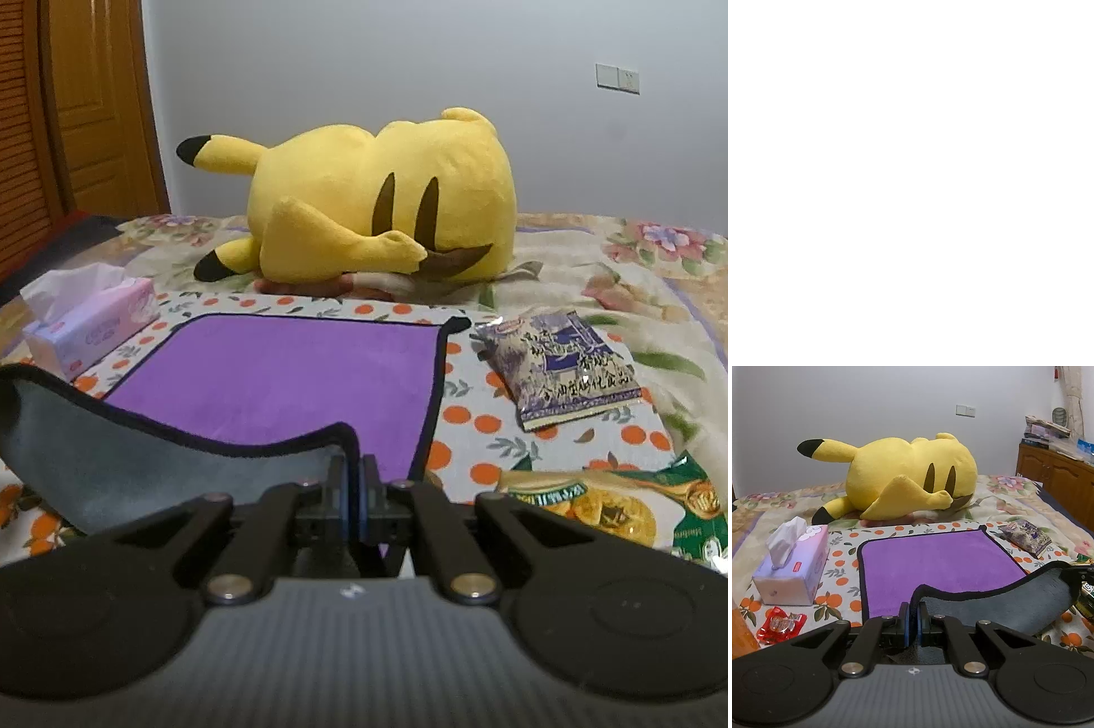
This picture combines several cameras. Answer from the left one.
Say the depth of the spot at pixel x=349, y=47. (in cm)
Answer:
124.5 centimetres
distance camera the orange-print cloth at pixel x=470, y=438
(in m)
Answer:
0.282 metres
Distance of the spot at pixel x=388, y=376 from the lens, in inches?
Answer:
13.6 inches
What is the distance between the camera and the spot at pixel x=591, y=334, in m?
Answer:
0.330 metres
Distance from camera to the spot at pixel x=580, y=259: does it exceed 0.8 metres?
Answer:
no
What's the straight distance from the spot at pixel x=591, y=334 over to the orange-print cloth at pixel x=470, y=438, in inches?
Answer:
6.2 inches
